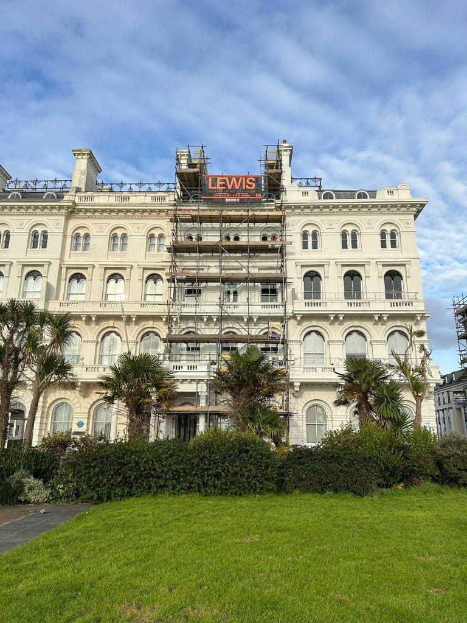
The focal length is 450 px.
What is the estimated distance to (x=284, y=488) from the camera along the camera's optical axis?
14336 millimetres

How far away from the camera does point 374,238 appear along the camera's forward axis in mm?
30406

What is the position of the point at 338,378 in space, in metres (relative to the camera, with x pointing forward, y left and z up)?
(26.69, -6.22, -3.98)

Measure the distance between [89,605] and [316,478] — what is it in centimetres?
940

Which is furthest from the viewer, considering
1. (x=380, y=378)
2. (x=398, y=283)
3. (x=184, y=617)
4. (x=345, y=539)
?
(x=398, y=283)

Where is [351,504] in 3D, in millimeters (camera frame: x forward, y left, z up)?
(12641, -3305, -5406)

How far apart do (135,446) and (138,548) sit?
241 inches

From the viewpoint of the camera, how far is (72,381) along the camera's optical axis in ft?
90.0

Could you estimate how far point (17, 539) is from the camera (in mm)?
9234

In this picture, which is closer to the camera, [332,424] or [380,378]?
[380,378]

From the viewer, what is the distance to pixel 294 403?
27.2 meters

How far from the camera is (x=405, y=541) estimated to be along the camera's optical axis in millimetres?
8703

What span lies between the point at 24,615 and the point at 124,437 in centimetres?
1290

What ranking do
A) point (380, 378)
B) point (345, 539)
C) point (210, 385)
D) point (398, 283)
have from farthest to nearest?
point (398, 283)
point (210, 385)
point (380, 378)
point (345, 539)

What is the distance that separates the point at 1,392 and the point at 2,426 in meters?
1.44

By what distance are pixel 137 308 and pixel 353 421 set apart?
1528 centimetres

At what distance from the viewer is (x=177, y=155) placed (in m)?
33.3

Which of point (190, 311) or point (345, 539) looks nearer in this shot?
point (345, 539)

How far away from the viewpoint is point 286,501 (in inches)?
512

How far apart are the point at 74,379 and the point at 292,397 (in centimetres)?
1332

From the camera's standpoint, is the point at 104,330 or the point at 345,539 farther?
the point at 104,330

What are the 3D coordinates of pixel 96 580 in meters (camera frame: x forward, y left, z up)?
(6.62, 2.02, -3.96)

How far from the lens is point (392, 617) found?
5543 millimetres
